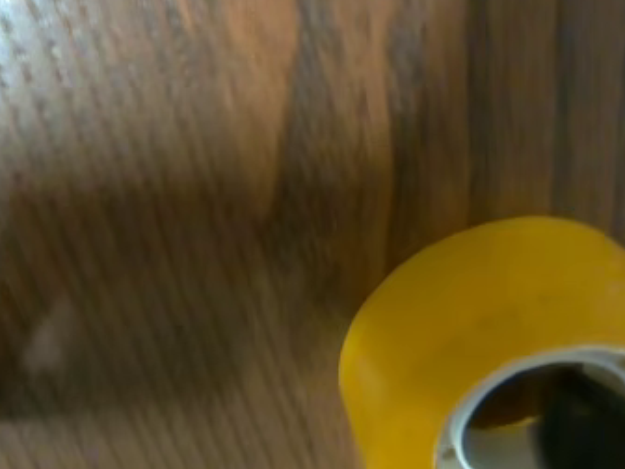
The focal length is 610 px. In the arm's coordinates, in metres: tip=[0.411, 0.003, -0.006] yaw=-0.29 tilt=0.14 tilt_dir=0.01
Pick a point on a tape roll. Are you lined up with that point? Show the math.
Tape roll: pixel (521, 298)
Where the gripper would land: (242, 376)
Error right in the image ≈ 0.036 m
Error up in the image ≈ 0.023 m
Image right, in the arm's axes = (cos(yaw), sin(yaw)) = (cos(-0.29), sin(-0.29)) = (0.958, -0.286)
Image up, in the arm's axes = (-sin(yaw), cos(yaw)) = (0.286, 0.958)
Move = error right × image right + error up × image up = 0.036 × (0.958, -0.286) + 0.023 × (0.286, 0.958) = (0.041, 0.012) m
Target = tip + move = (0.411, 0.003) + (0.041, 0.012) = (0.452, 0.015) m
Length of the move = √(0.041² + 0.012²) = 0.043 m
Lined up (within 0.02 m)? 0.043 ≥ 0.02, so no
